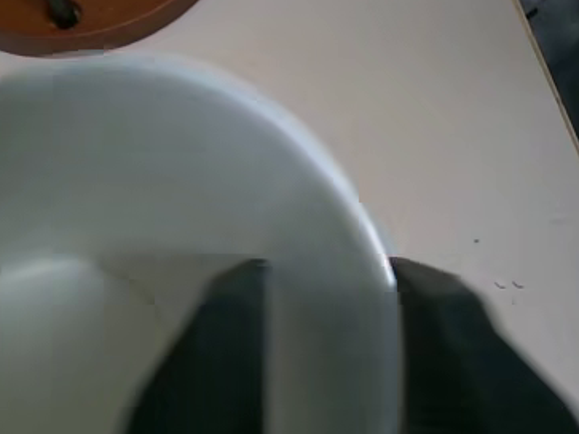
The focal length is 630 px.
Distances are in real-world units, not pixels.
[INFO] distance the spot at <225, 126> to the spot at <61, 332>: 6.4 cm
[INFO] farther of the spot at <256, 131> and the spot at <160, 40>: The spot at <160, 40>
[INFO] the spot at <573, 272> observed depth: 17.8 cm
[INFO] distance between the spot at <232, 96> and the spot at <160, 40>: 11.3 cm
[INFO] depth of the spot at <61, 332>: 12.5 cm
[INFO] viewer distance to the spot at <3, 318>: 12.2 cm
